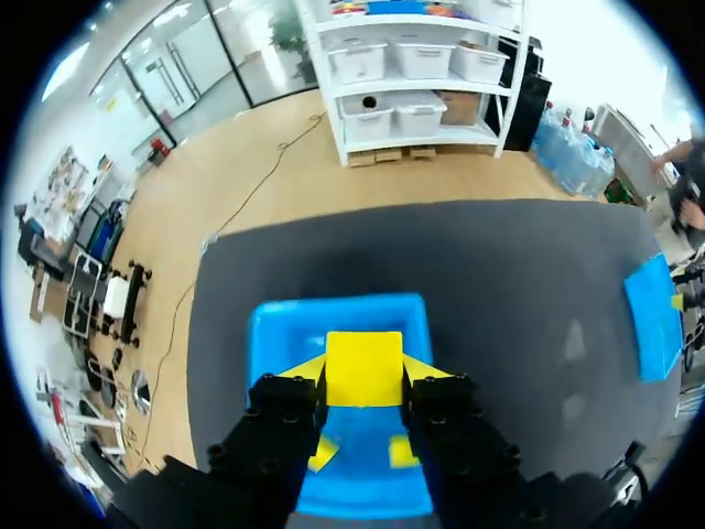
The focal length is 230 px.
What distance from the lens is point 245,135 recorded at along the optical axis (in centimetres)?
185.4

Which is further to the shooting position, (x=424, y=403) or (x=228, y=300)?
(x=228, y=300)

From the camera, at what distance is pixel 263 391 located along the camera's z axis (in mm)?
84

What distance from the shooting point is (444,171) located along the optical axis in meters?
1.308

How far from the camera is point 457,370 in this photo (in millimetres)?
237

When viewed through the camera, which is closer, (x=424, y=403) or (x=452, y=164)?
(x=424, y=403)

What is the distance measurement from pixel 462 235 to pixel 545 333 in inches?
7.38

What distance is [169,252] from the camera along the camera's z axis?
4.372 ft

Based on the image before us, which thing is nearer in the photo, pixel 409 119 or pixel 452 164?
pixel 409 119

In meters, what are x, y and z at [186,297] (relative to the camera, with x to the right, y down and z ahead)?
(-1.127, 0.176, 1.161)

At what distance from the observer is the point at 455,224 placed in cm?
31.6

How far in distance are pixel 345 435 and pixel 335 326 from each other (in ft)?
0.439

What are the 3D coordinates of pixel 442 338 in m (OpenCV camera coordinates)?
(0.094, 0.082, 0.256)

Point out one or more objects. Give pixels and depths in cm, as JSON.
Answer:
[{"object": "yellow cube", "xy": [364, 360], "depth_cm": 11.1}]

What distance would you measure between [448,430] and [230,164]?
220.2 centimetres

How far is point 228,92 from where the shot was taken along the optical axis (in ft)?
6.371

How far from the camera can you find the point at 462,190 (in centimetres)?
124.0

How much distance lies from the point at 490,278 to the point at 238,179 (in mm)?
1832
